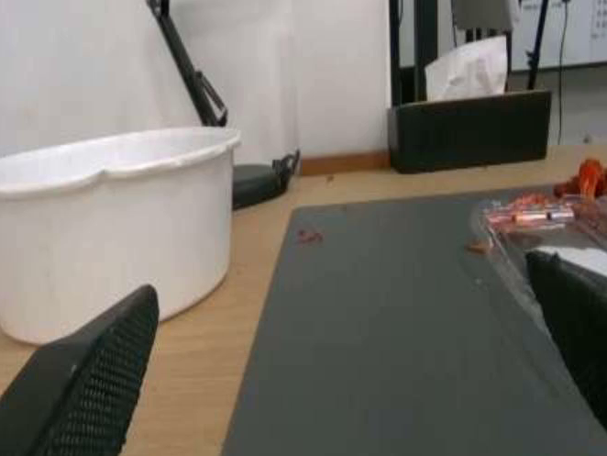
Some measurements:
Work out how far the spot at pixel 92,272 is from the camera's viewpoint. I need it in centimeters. 29.5
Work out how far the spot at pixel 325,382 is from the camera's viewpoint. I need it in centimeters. 25.0
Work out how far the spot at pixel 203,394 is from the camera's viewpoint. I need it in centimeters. 25.7
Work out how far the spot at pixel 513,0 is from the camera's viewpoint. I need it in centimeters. 120.7
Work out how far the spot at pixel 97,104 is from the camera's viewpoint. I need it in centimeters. 79.8
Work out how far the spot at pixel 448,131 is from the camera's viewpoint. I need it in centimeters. 66.6
